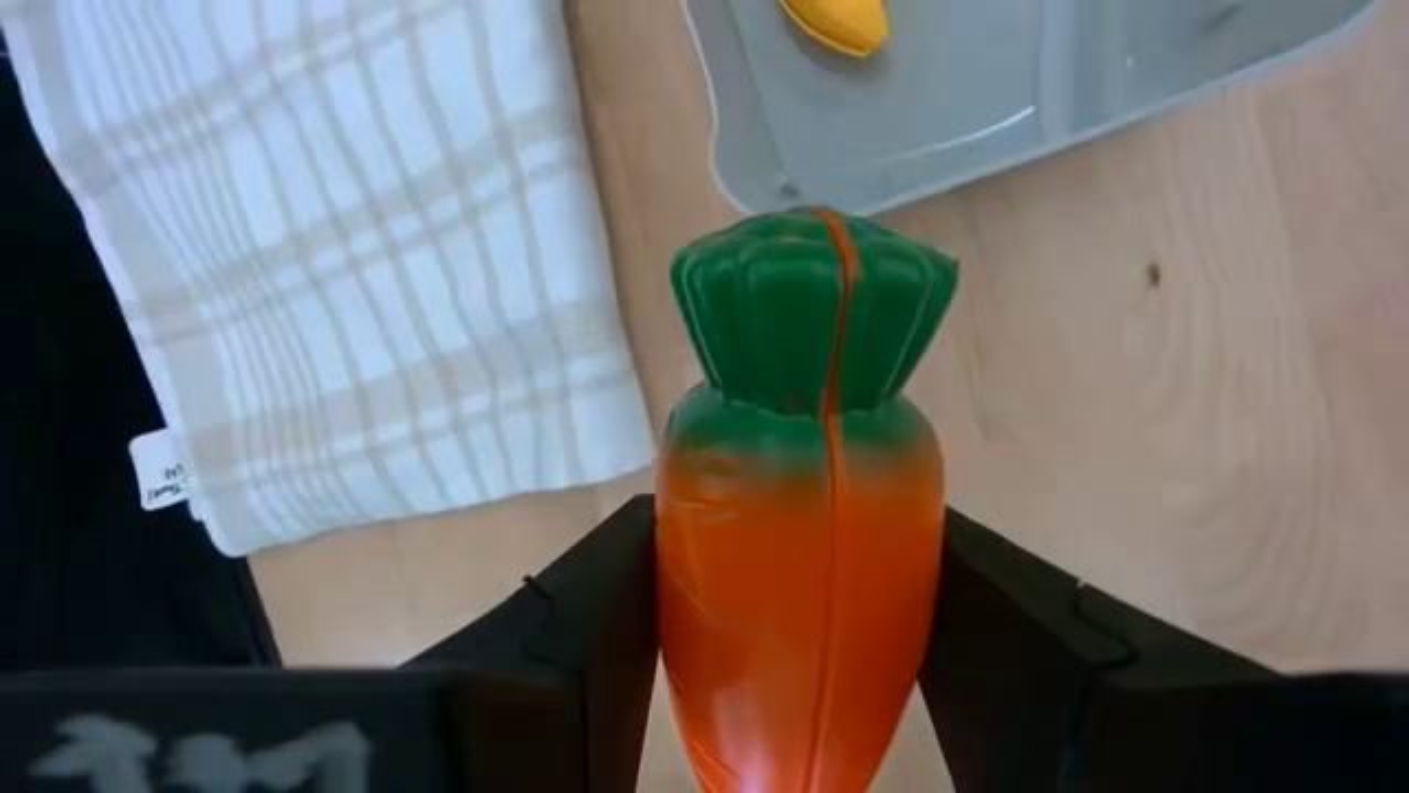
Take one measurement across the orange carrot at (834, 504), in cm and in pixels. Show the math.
Real size ≈ 3.1 cm
Endpoints: (656, 495), (942, 510)
Size in pixels = √((942 − 656)² + (510 − 495)²) = 286 px
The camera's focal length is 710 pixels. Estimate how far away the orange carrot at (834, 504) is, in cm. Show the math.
Distance = focal length × real size / size in pixels = 710 × 3.1 / 286 = 7.7 cm
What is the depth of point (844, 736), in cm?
7.7
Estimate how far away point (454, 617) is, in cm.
29.4
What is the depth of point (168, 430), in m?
0.30
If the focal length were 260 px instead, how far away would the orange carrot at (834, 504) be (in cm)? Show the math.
Distance = focal length × real size / size in pixels = 260 × 3.1 / 286 = 2.8 cm
